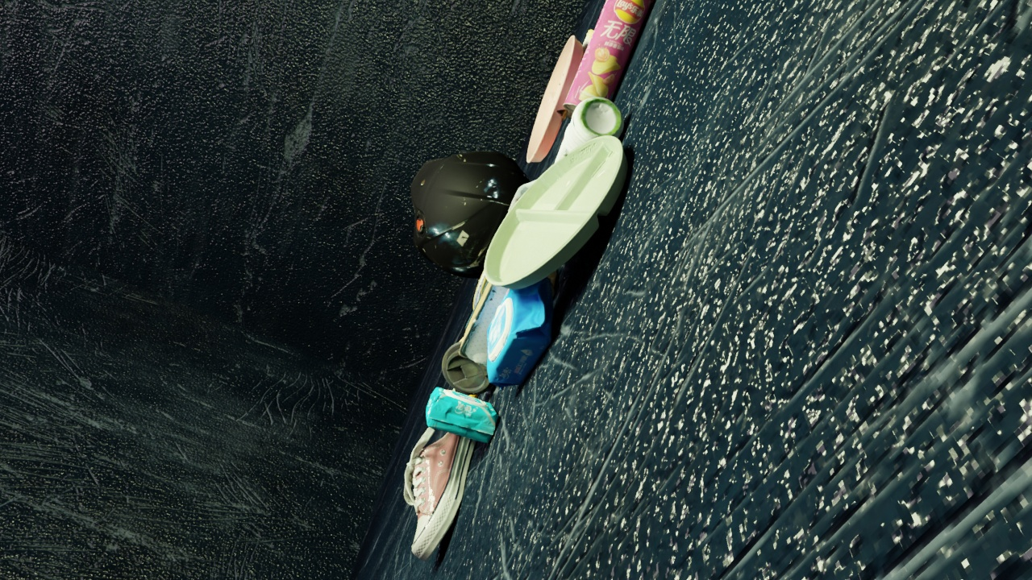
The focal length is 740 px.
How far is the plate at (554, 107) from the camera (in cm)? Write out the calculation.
Endpoints: (576, 37), (534, 162)
Real span: about 23.2 cm
Span in the image = sqrt((576 - 534)^2 + (162 - 37)^2) = 132 px
Depth = focal length * real span / span in the image = 740 * 23.2 / 132 = 130.1 cm
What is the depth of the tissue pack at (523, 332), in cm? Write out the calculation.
Endpoints: (519, 288), (517, 385)
Real span: about 12.1 cm
Span in the image = sqrt((519 - 517)^2 + (385 - 288)^2) = 97 px
Depth = focal length * real span / span in the image = 740 * 12.1 / 97 = 92.3 cm
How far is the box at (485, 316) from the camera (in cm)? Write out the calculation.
Endpoints: (555, 272), (471, 359)
Real span: about 16.7 cm
Span in the image = sqrt((555 - 471)^2 + (359 - 272)^2) = 121 px
Depth = focal length * real span / span in the image = 740 * 16.7 / 121 = 102.1 cm
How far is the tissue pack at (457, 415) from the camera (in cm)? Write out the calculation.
Endpoints: (426, 405), (495, 425)
Real span: about 10.3 cm
Span in the image = sqrt((495 - 426)^2 + (425 - 405)^2) = 72 px
Depth = focal length * real span / span in the image = 740 * 10.3 / 72 = 105.9 cm
